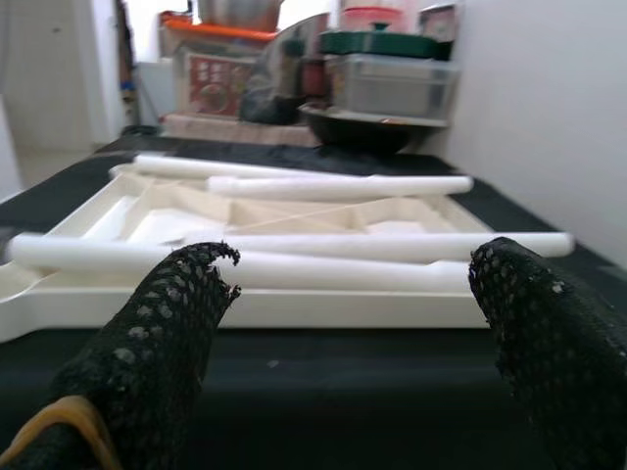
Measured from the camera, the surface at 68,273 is 11.7 inches away.
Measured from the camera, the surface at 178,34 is 48.5 inches away.
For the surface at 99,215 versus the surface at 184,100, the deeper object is the surface at 184,100.
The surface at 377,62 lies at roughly 36.4 inches from the camera.
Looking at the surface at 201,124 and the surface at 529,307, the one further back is the surface at 201,124.
